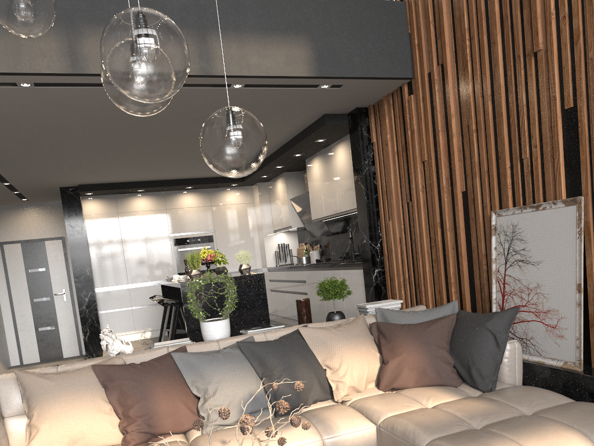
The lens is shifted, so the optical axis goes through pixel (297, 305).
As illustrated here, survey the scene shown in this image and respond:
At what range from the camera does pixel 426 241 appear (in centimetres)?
437

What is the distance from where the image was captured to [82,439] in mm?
2708

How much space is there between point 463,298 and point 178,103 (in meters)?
2.79

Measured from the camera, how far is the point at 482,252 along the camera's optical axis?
3.70 m

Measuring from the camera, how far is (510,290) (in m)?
3.42

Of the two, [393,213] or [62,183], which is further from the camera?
[62,183]

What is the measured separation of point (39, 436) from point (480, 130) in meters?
3.37

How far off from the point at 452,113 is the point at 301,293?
3.75 meters

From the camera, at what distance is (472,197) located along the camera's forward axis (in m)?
3.75

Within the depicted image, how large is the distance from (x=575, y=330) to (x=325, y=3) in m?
2.99

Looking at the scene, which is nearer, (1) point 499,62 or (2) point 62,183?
(1) point 499,62

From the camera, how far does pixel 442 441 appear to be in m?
2.33

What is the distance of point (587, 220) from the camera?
288cm

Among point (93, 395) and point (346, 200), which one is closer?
point (93, 395)

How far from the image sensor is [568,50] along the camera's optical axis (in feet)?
9.34

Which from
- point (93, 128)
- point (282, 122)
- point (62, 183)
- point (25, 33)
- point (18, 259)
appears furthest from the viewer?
point (18, 259)

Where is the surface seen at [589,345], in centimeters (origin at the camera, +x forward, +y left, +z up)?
(300, -173, -23)

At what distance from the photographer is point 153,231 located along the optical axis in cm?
810

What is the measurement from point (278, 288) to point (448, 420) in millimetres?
5644

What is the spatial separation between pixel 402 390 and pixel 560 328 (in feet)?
3.31

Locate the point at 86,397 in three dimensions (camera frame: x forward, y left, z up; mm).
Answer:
(2774, 1152, -501)

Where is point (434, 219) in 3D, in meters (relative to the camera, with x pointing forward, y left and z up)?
(4.19, -1.13, 0.71)

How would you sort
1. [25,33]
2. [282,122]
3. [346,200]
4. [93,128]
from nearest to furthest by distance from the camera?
[25,33] → [93,128] → [282,122] → [346,200]
